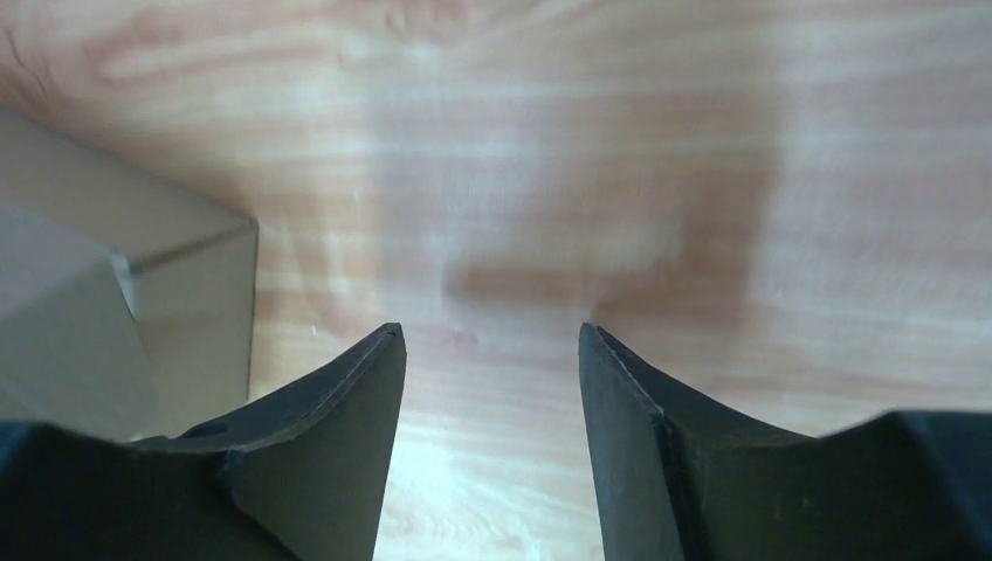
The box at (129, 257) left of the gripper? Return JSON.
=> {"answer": true}
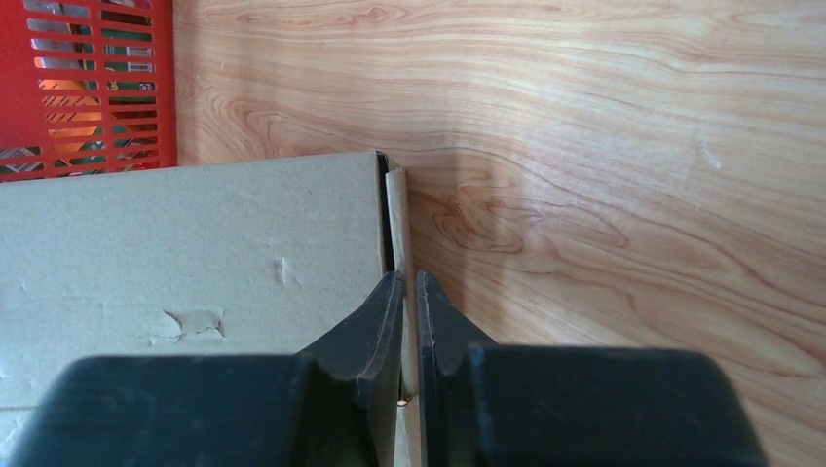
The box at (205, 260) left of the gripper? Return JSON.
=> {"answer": true}
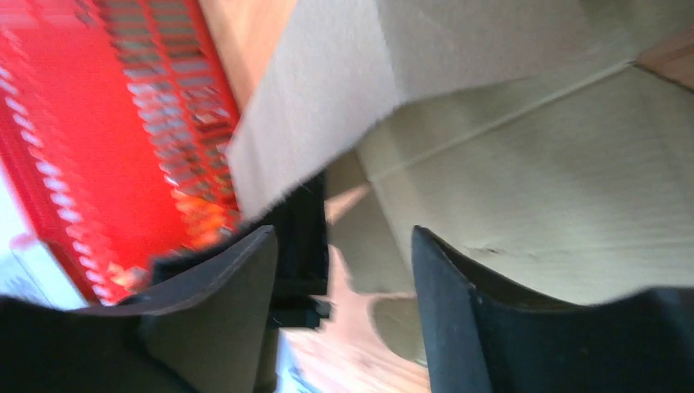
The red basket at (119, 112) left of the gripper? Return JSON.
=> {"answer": true}
